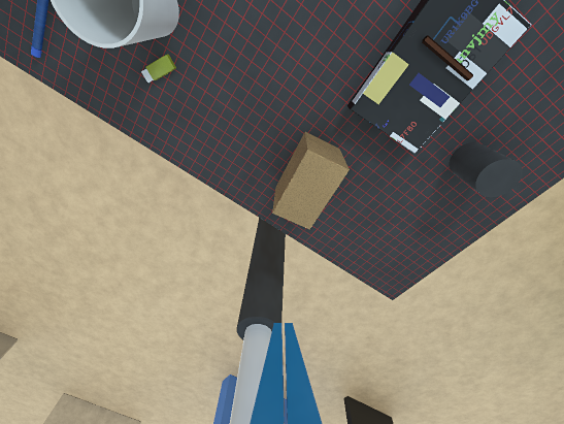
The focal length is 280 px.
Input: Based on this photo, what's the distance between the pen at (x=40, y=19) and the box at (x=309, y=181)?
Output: ~357 mm
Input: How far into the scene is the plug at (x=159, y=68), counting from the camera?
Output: ~331 mm
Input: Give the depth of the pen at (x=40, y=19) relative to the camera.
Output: ~308 mm
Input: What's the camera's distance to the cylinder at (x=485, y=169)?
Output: ~324 mm
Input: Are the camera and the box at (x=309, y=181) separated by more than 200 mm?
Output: yes
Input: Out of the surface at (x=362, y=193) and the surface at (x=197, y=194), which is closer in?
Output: the surface at (x=362, y=193)
